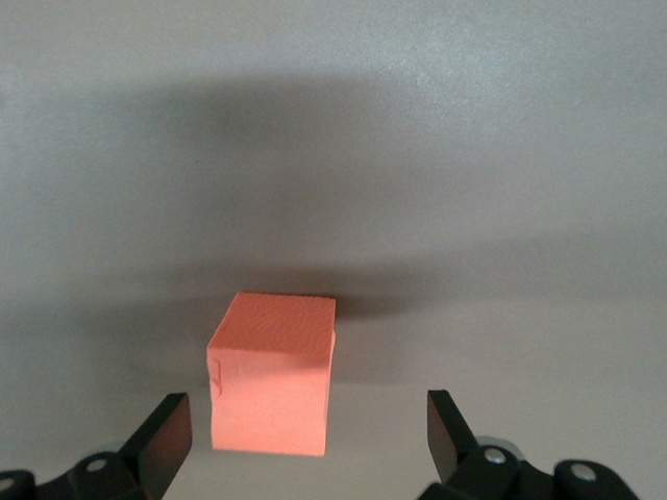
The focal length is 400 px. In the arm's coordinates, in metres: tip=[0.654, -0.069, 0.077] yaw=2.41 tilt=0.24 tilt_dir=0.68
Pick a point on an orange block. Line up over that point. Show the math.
Orange block: pixel (269, 351)
Spot straight below the gripper: (318, 333)
Offset right in the picture ~ -0.023 m
Offset up in the picture ~ -0.003 m
Picture right, in the arm's axes = (cos(yaw), sin(yaw)) = (cos(2.41), sin(2.41)) = (-0.744, 0.668)
Picture up, in the arm's axes = (-sin(yaw), cos(yaw)) = (-0.668, -0.744)
Move = offset right * picture right + offset up * picture up = -0.023 * (-0.744, 0.668) + (-0.003) * (-0.668, -0.744) = (0.019, -0.013) m
New position = tip + move = (0.654, -0.069) + (0.019, -0.013) = (0.673, -0.082) m
Distance to move = sqrt(0.019**2 + (-0.013)**2) = 0.023 m
Lined up before the move (within 0.02 m)? 0.023 >= 0.02, so no
